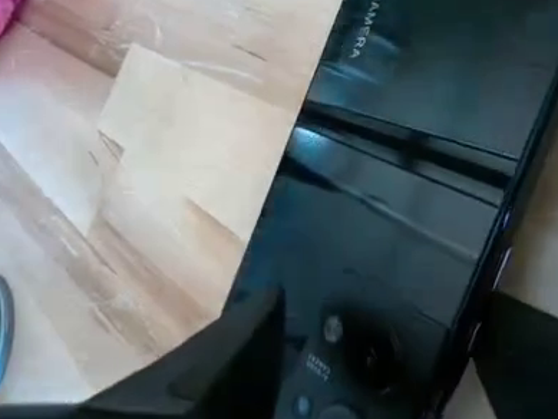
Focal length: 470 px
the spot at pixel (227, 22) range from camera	17.0 centimeters
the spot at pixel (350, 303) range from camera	10.2 centimeters
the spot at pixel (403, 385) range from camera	9.1 centimeters
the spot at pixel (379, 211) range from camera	10.0 centimeters
